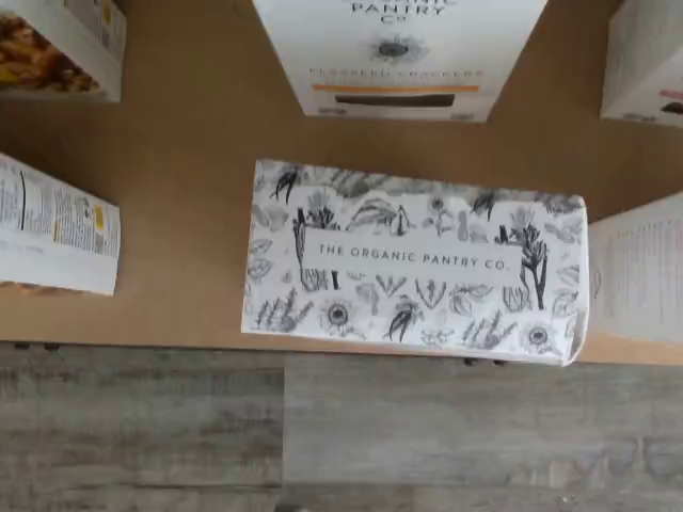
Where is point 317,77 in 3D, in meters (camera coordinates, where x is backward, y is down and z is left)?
(-0.344, -0.102, 0.018)

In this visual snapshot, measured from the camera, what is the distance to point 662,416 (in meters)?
0.468

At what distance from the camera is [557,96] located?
41.8cm

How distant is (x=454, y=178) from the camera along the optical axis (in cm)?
41.6

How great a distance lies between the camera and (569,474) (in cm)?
46.7

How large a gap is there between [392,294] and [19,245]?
18.5 cm

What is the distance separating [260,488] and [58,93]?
304mm

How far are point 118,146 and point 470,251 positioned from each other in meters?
0.290

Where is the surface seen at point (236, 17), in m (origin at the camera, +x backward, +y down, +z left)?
(-0.430, -0.166, 0.076)

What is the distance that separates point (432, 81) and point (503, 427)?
10.26 inches

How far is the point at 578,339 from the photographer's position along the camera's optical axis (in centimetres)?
22.9

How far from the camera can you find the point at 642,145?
41.3 cm

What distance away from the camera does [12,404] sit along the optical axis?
49.1cm

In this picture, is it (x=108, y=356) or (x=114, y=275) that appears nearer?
(x=114, y=275)

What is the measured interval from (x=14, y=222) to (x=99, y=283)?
4.06 inches

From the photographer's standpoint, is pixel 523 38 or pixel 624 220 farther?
pixel 624 220

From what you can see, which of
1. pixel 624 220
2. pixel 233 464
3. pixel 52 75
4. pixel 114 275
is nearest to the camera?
pixel 624 220

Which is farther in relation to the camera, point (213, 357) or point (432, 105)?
point (213, 357)

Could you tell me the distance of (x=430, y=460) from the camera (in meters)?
0.473

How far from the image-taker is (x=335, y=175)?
0.234 metres

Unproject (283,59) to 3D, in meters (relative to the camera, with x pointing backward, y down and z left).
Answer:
(-0.321, -0.103, 0.033)

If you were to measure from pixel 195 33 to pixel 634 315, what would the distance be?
32.1 centimetres

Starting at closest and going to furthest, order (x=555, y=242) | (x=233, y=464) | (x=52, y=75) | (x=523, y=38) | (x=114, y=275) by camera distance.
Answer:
(x=555, y=242)
(x=523, y=38)
(x=52, y=75)
(x=114, y=275)
(x=233, y=464)
